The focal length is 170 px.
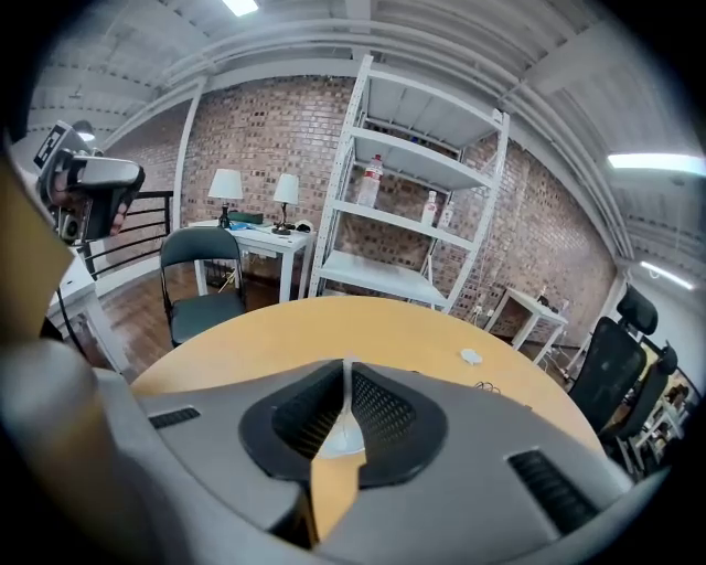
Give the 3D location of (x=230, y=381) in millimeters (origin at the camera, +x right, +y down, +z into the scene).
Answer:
(-167, 137, 178)

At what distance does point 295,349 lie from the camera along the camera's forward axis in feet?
0.876

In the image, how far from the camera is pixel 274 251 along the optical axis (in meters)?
0.881

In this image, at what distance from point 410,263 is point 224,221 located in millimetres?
1524

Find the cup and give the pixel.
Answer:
(342,436)

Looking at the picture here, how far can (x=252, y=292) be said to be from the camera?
164.0 cm

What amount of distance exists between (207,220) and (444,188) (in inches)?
100.13

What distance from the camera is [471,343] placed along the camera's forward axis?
393mm

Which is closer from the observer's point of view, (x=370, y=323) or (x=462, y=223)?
(x=370, y=323)

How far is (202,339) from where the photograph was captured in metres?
0.217

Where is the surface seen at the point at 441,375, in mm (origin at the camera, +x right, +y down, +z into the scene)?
(175, 183, 276)

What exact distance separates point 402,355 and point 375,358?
6.0 centimetres

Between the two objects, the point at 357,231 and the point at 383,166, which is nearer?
the point at 383,166

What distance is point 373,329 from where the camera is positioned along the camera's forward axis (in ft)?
1.227

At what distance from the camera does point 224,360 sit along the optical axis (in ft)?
0.665

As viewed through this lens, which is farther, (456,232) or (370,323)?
(456,232)

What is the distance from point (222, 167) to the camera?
1.339 meters

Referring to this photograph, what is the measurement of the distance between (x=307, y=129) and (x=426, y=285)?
67.41 inches
